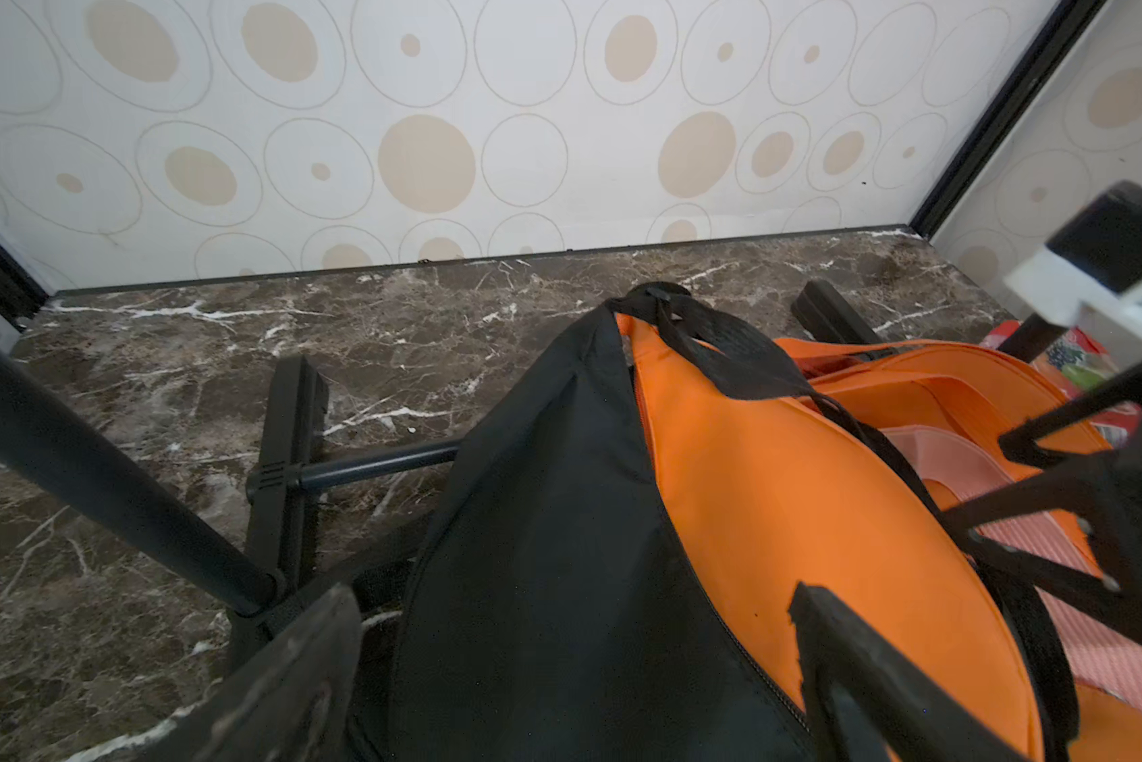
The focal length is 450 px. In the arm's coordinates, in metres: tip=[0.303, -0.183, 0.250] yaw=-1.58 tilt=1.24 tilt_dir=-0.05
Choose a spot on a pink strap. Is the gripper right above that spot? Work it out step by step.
Pink strap: pixel (1089, 642)
Spot straight below the gripper: (529, 748)
Gap right in the picture ≈ 0.293 m
Gap up in the picture ≈ 0.035 m
Picture right, in the arm's axes = (cos(yaw), sin(yaw)) = (cos(-1.58), sin(-1.58)) = (-0.009, -1.000)
Picture up, in the arm's axes = (-sin(yaw), cos(yaw)) = (1.000, -0.009)
Move = gap right · picture right + gap up · picture up = 0.293 · (-0.009, -1.000) + 0.035 · (1.000, -0.009) = (0.032, -0.293) m
Target = tip + move = (0.303, -0.183) + (0.032, -0.293) = (0.335, -0.476) m
Distance to move = √(0.032² + (-0.293)²) = 0.295 m
Lined up (within 0.02 m)? 0.295 ≥ 0.02, so no
